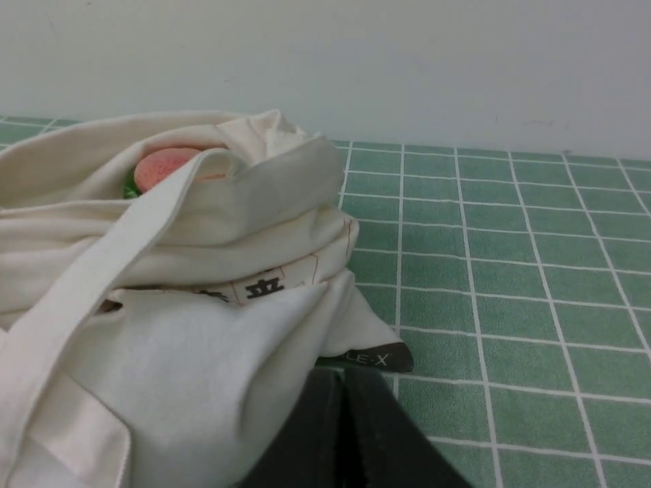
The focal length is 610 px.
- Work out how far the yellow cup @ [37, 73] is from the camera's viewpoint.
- I'd need a view that shows the yellow cup, and this one doesn't.
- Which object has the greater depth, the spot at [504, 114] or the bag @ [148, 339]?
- The spot at [504, 114]
